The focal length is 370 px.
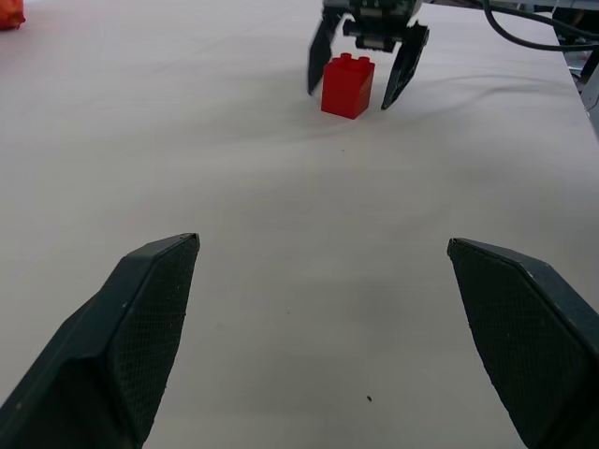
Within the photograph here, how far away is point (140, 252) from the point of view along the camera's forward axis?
0.079 meters

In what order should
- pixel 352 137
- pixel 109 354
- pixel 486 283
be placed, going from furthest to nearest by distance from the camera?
pixel 352 137
pixel 486 283
pixel 109 354

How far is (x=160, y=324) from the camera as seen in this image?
76 mm

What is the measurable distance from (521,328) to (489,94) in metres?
0.337

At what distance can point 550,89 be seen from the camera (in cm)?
36.4

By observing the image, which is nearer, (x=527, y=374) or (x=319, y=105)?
(x=527, y=374)

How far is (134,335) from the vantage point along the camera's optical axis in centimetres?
6.4

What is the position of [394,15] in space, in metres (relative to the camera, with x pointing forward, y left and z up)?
(0.280, -0.073, 0.162)

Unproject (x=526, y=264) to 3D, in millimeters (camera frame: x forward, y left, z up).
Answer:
(75, -47, -8)

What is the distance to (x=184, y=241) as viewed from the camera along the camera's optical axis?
0.304 ft

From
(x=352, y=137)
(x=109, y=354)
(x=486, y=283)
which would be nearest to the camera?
(x=109, y=354)

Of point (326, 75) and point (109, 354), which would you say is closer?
point (109, 354)

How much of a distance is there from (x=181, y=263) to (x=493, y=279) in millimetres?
72

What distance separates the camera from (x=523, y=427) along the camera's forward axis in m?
0.069

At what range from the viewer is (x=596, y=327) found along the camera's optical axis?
0.061 meters

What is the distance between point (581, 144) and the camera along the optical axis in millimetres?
280

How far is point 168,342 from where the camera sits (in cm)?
8.0

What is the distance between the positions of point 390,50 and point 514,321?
0.934ft

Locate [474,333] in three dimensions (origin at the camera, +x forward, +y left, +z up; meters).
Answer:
(0.090, -0.043, -0.026)

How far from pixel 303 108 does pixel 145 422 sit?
27.6cm

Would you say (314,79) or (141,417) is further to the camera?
(314,79)

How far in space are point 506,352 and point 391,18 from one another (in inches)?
11.05
